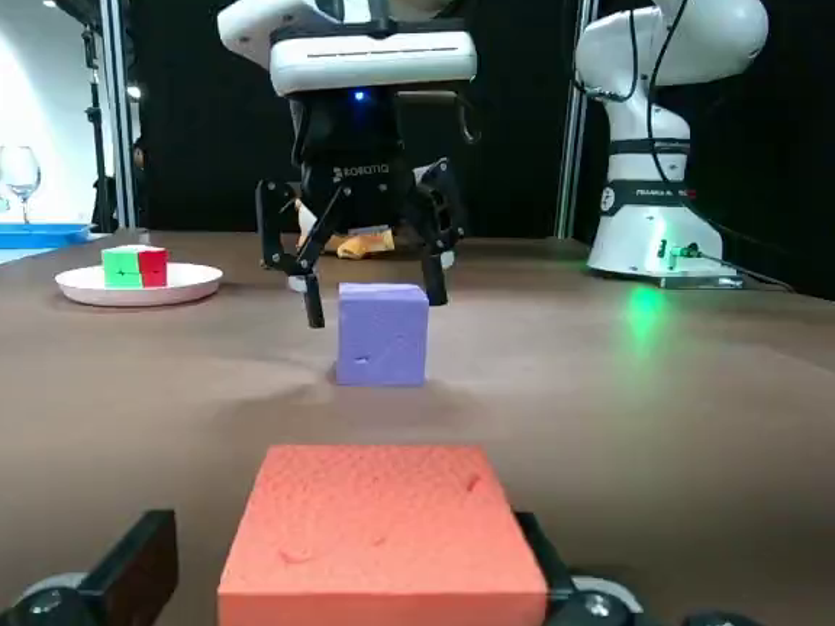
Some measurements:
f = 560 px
- If the camera moved only as far as the purple block @ column 381, row 315 is away, would it still fall short of the orange foam square block @ column 381, row 561?
- no
- If the picture were flipped upside down, would the orange foam square block @ column 381, row 561 be above the purple block @ column 381, row 315?
- yes
